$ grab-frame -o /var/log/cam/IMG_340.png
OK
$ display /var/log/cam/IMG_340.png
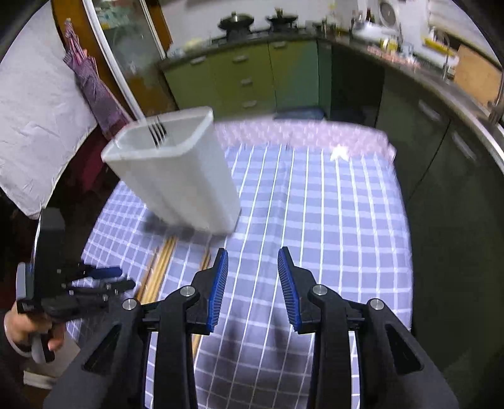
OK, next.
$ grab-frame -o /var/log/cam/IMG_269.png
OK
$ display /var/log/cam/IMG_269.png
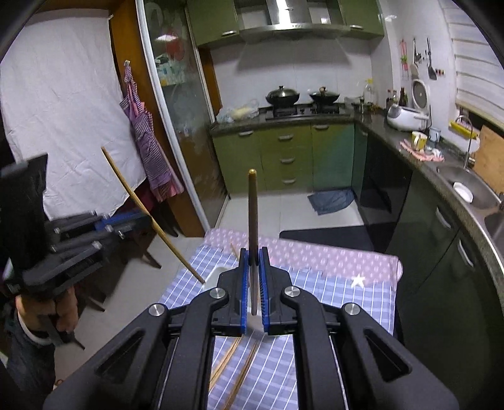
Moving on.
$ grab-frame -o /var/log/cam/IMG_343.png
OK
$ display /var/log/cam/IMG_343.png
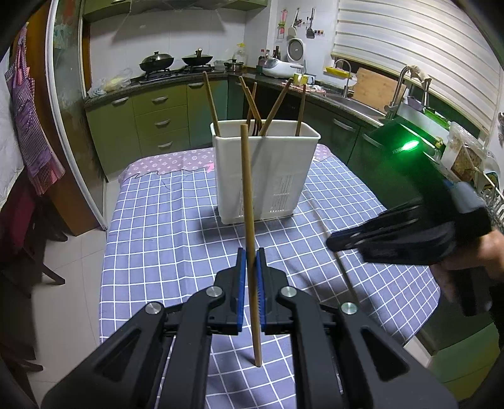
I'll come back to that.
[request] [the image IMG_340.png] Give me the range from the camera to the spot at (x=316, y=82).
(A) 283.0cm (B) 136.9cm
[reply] B
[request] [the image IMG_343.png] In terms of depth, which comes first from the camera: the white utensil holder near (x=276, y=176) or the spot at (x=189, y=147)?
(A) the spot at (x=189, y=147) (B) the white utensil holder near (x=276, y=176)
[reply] B
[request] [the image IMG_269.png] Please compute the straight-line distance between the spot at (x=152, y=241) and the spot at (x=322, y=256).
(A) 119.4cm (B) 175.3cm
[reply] B
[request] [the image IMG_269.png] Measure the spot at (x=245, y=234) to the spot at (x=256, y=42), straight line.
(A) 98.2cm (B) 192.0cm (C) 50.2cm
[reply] B
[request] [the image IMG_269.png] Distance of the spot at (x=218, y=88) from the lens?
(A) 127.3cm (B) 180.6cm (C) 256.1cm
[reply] B
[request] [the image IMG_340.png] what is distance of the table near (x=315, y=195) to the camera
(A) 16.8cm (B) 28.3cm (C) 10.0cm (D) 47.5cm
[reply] B
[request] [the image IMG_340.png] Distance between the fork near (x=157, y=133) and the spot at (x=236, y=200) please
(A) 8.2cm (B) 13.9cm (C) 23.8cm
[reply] B
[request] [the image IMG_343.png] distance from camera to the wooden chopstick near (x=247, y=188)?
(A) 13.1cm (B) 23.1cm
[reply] A
